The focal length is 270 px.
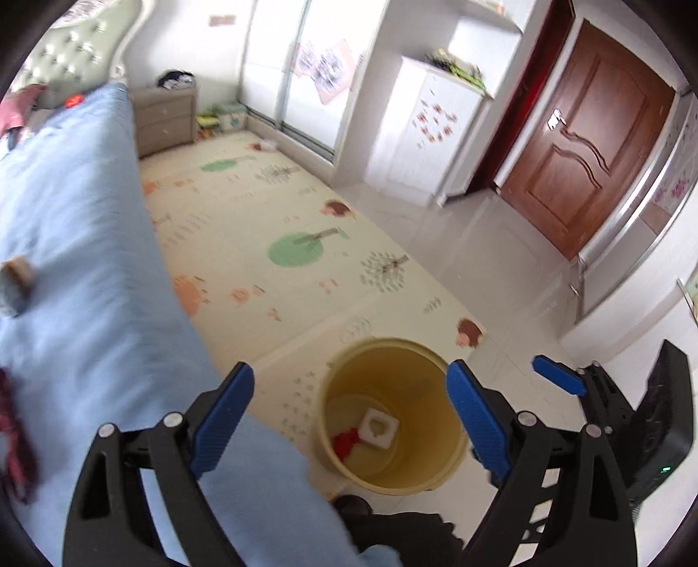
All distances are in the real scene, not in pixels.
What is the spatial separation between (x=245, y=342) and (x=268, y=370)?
10.0 cm

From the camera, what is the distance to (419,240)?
1171 mm

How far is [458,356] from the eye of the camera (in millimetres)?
826

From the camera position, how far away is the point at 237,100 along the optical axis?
4.972 ft

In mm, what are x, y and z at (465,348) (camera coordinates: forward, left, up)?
(852, -395, -191)

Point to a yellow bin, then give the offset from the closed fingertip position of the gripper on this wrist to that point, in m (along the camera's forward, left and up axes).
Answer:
(388,419), offset (0.469, -0.094, -0.273)

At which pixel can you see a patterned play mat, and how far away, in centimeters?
(279, 244), 91.7 centimeters

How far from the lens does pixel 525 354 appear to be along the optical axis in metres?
0.920

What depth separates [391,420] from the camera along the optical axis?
1.962 feet

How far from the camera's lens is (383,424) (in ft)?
1.946

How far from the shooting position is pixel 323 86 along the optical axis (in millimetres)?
1014

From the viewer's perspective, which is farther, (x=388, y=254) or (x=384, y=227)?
(x=384, y=227)

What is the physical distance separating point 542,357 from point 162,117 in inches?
71.62

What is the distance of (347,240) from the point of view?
3.357 ft

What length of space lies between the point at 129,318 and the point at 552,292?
5.915 ft

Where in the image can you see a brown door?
(589, 144)

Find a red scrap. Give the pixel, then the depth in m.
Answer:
(347, 442), 0.548 m

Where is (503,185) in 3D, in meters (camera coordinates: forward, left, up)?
(1.889, -1.307, 0.923)

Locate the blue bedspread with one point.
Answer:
(79, 244)

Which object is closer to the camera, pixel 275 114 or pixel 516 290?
pixel 516 290

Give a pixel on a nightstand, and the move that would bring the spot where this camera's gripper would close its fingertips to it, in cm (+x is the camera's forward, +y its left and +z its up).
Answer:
[166, 118], offset (88.3, 105.7, 103.8)

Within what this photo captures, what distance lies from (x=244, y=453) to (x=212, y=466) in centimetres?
11.2

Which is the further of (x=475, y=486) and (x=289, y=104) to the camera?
(x=289, y=104)
